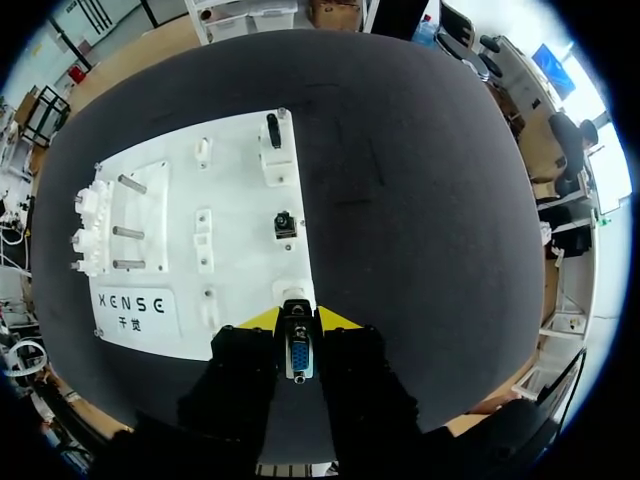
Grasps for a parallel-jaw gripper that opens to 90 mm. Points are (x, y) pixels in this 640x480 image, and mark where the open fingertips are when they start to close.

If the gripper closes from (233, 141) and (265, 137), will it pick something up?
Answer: No

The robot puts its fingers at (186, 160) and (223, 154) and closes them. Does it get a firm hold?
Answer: Yes

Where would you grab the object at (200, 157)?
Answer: [[190, 154], [219, 149]]

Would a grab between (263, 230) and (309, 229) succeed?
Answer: Yes

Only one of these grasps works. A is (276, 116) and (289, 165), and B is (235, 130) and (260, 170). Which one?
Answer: A

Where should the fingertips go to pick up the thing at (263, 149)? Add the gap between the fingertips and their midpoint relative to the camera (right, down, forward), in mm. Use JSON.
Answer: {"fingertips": [[254, 143], [297, 140]], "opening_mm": 38, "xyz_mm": [-28, -79, 170]}

